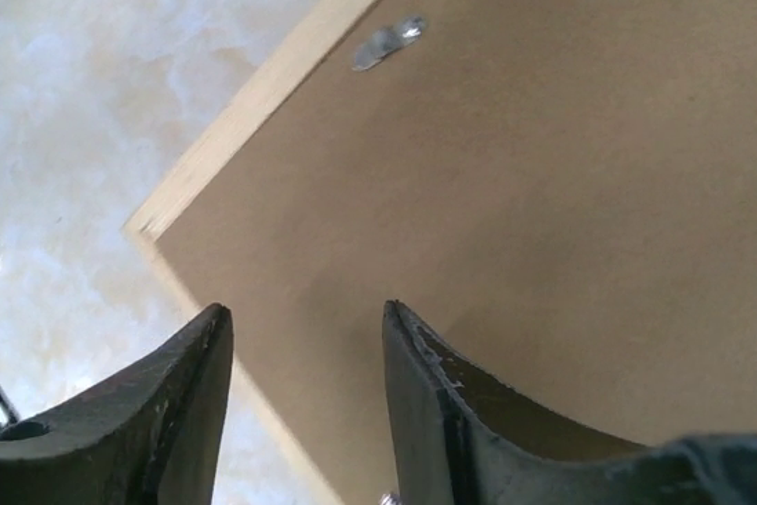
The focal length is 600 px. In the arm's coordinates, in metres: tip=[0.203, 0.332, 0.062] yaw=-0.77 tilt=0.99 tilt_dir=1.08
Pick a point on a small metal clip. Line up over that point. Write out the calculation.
Small metal clip: pixel (397, 36)
Spot straight below the gripper: (347, 308)
Gap right in the image ≈ 0.016 m
Gap up in the image ≈ 0.080 m
Image right, in the arm's axes = (cos(yaw), sin(yaw)) = (cos(-0.77), sin(-0.77)) = (0.718, -0.696)
Image up, in the arm's axes = (-sin(yaw), cos(yaw)) = (0.696, 0.718)
Move = gap right × image right + gap up × image up = 0.016 × (0.718, -0.696) + 0.080 × (0.696, 0.718) = (0.067, 0.046) m
New position = tip + move = (0.203, 0.332) + (0.067, 0.046) = (0.270, 0.378) m
Length of the move = √(0.067² + 0.046²) = 0.081 m
Lined up before moving (within 0.02 m)? 0.081 ≥ 0.02, so no
